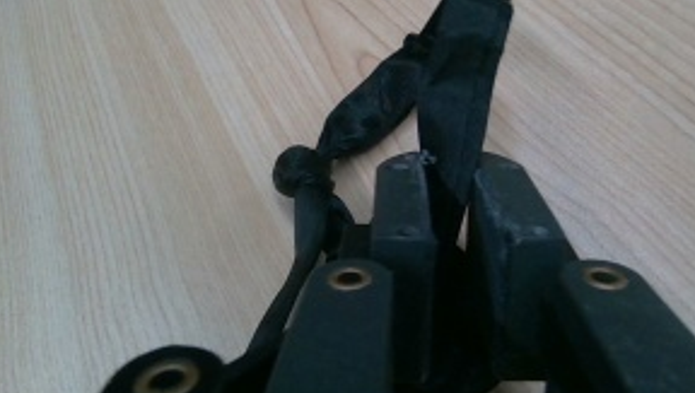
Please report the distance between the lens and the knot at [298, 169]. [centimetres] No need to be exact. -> It's about 13 centimetres away.
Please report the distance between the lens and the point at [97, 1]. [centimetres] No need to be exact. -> The point at [97, 1] sits about 21 centimetres away.
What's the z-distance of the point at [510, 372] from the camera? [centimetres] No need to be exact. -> Roughly 8 centimetres from the viewpoint.
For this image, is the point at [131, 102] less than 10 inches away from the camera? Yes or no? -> yes
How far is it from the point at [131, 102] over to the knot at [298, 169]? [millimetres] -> My estimate is 78 millimetres.
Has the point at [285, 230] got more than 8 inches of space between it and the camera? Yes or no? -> no
